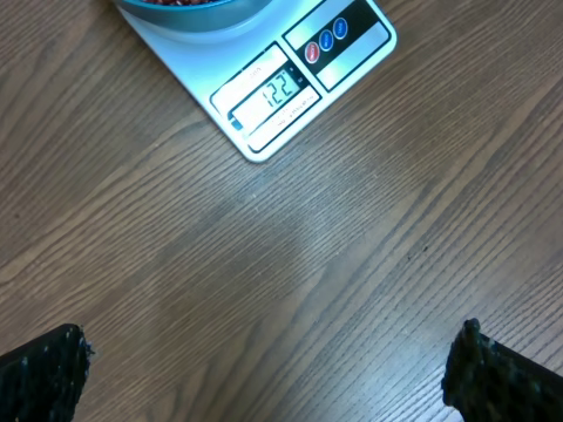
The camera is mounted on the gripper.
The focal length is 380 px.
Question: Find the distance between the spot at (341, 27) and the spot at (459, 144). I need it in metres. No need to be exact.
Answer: 0.13 m

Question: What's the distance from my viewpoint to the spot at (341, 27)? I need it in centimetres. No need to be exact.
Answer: 29 cm

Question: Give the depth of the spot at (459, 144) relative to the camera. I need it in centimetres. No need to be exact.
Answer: 31 cm

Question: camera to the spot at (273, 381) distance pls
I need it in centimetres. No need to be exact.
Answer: 30 cm

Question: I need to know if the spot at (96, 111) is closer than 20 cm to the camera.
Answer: No

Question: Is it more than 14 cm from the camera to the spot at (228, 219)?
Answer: Yes

